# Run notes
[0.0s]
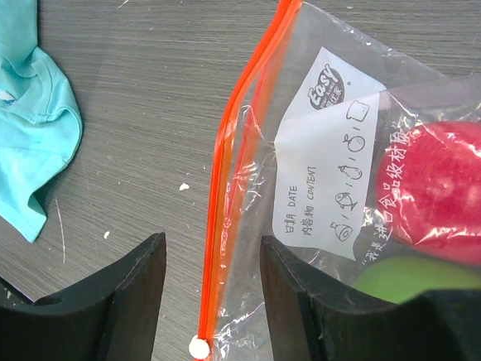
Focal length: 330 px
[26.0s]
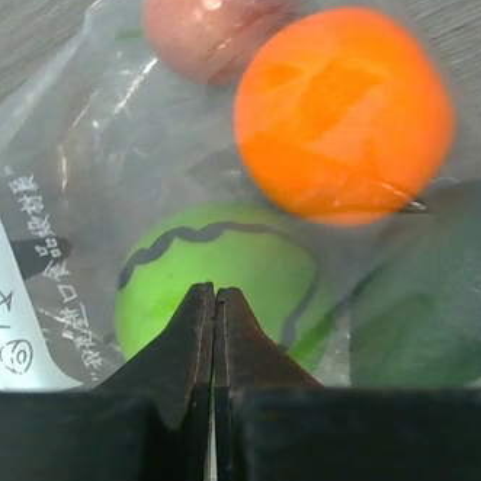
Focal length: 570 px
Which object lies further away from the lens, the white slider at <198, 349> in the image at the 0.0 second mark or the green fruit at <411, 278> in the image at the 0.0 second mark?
Probably the white slider.
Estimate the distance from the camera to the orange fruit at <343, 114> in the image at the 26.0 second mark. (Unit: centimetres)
18.7 cm.
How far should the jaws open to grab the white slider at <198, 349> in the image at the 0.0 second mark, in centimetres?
Roughly 1.6 cm.
